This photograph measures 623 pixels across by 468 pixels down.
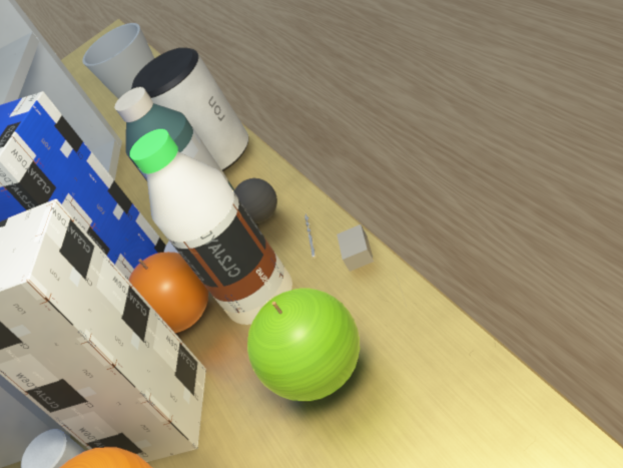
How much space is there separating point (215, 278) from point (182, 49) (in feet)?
0.90

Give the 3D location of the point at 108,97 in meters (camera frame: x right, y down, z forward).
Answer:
(-0.265, -0.178, 1.021)

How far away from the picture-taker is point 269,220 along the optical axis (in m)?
0.69

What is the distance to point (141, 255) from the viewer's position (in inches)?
26.56

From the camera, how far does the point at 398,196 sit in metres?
1.61

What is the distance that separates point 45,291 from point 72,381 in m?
0.08

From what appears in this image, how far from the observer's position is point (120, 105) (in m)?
0.66

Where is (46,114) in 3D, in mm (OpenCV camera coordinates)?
(-203, -91, 596)

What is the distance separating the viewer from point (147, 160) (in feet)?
1.70

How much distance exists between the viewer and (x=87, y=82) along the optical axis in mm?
1087

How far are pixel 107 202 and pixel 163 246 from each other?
3.09 inches

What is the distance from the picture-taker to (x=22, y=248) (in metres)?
0.46

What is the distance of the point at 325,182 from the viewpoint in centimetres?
174.3

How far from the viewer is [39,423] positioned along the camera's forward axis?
58.6 cm

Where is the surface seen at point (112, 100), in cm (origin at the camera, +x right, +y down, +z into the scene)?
(-25.7, -17.2, 100.9)

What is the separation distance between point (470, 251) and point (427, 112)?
453mm
